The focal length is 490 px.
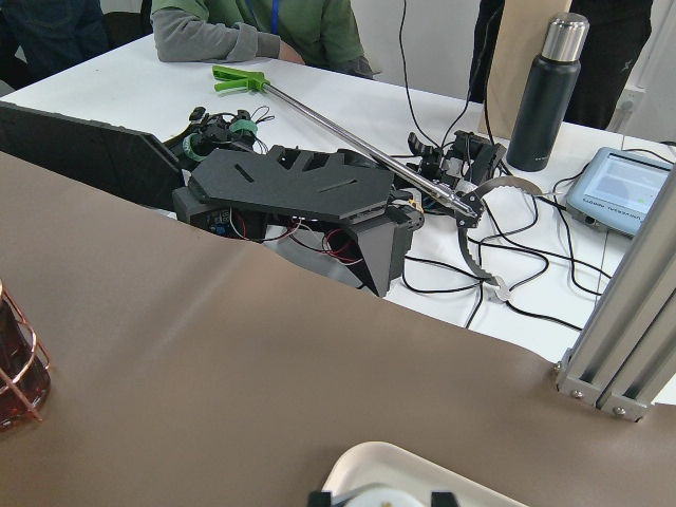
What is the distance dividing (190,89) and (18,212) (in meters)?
0.59

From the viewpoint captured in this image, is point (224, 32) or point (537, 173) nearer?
point (537, 173)

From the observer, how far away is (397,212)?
24.23 inches

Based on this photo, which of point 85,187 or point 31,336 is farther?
point 85,187

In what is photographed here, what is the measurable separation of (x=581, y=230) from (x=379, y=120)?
0.44m

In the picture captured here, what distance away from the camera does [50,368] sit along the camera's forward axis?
42.3 centimetres

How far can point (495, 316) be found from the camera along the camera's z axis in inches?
23.95

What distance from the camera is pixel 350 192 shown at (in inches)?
22.71

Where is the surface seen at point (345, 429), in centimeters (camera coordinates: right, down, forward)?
(0.5, 14.0, 38.4)

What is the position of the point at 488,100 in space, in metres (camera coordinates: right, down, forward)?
(0.275, -0.278, 0.900)

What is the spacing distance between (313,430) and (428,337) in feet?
0.45

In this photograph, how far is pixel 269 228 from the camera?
2.040 ft

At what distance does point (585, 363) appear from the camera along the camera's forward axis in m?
0.38

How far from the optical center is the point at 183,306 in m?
0.47

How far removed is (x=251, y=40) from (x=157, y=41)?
0.22 metres

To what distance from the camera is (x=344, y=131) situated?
853mm

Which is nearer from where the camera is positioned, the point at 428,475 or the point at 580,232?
the point at 428,475

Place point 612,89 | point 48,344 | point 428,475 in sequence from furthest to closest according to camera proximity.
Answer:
point 612,89 > point 48,344 > point 428,475

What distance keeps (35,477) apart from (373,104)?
884 mm

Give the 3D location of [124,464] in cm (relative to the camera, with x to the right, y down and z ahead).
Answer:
(-16.0, 15.8, 36.2)

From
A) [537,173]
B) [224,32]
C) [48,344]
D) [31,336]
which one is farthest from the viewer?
[224,32]

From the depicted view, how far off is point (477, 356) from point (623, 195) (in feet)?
1.58

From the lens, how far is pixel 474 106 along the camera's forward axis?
3.406 ft
